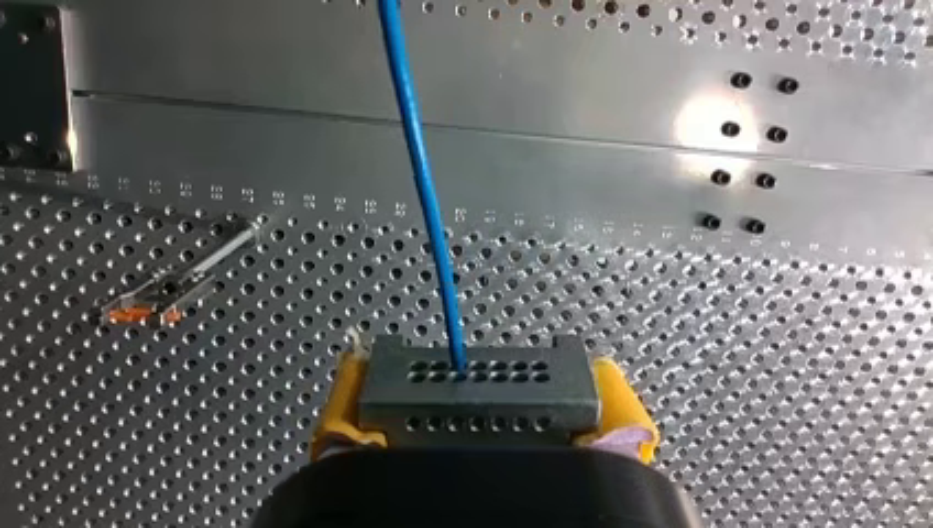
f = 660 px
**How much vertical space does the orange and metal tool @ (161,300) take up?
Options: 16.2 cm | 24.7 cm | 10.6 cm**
16.2 cm

